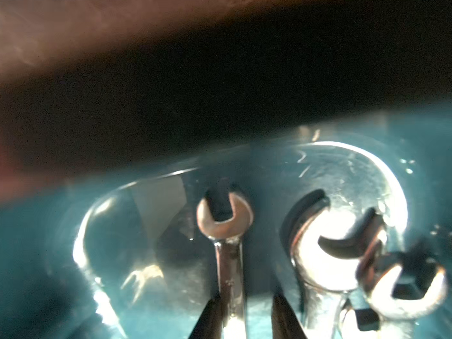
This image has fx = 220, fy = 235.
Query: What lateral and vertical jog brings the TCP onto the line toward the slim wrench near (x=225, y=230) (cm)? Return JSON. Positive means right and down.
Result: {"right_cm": -1, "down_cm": -4}
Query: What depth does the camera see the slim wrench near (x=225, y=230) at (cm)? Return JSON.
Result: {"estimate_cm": 8}
